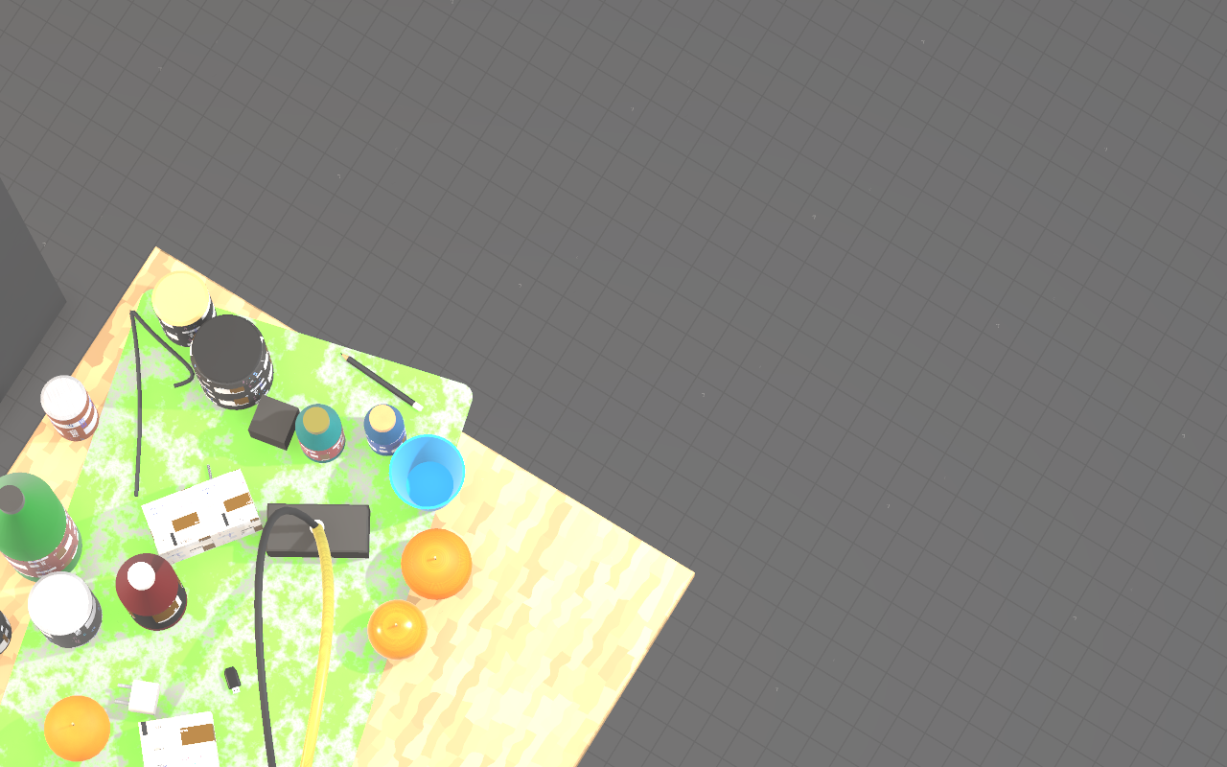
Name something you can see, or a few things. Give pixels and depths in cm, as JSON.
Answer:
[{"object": "can", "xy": [69, 407], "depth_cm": 494.7}]

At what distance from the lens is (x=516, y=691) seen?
5018 mm

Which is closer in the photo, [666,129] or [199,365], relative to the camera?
[199,365]

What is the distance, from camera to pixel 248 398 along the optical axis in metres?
5.032

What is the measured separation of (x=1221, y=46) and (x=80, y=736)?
2.113m

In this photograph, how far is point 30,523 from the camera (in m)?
4.787

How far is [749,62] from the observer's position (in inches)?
242.27

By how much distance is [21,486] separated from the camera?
478.5 centimetres

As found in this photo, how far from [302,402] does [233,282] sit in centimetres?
102.6

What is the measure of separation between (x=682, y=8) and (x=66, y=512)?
1.591 meters

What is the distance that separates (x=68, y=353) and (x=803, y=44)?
1.130 metres

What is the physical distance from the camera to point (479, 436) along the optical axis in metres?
6.041

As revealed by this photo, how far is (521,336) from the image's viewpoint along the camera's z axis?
6.071 meters

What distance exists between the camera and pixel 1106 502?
6.025 metres

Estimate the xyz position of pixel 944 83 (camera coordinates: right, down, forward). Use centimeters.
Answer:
(47.1, -42.6, 614.8)

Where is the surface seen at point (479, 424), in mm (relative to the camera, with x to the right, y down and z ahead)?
(-187, 57, 6045)

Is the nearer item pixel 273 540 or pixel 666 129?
pixel 273 540
